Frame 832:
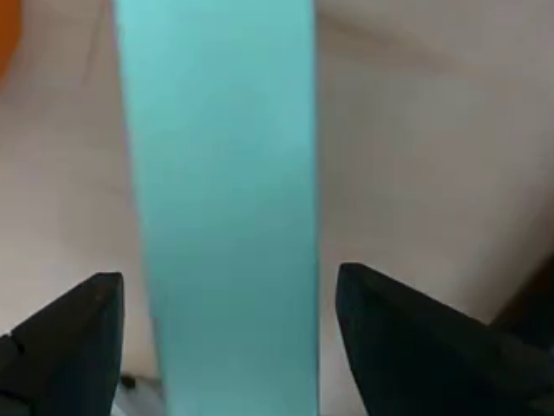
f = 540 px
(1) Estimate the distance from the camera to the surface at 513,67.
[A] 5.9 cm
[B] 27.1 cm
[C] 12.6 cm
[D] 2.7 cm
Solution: C
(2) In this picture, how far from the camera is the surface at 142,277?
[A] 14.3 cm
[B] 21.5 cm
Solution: A
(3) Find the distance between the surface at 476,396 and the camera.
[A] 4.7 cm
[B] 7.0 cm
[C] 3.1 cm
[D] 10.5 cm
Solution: B
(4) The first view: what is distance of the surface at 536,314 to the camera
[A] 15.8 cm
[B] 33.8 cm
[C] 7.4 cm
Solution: A
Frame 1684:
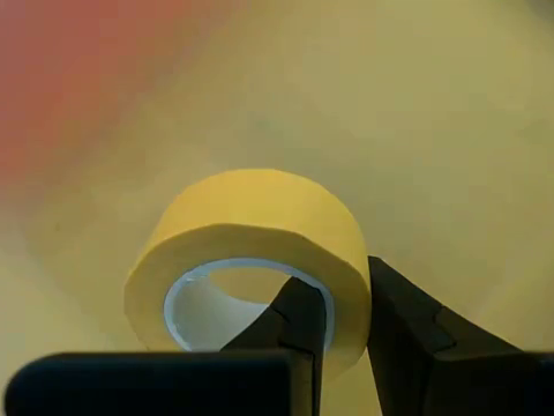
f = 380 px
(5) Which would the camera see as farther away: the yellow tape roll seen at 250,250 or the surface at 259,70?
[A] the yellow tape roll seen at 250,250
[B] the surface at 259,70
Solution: B
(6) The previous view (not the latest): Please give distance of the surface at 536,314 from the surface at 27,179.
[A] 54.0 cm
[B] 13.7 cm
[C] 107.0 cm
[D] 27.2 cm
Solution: B
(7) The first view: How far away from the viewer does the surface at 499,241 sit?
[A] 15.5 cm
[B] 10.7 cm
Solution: A
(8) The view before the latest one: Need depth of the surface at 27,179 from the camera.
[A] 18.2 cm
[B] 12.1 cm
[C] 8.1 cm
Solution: B
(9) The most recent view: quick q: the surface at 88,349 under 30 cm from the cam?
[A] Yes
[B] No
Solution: A
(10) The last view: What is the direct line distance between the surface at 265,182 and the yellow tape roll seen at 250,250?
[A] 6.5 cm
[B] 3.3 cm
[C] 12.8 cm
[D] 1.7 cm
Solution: D
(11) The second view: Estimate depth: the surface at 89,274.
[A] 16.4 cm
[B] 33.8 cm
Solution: A
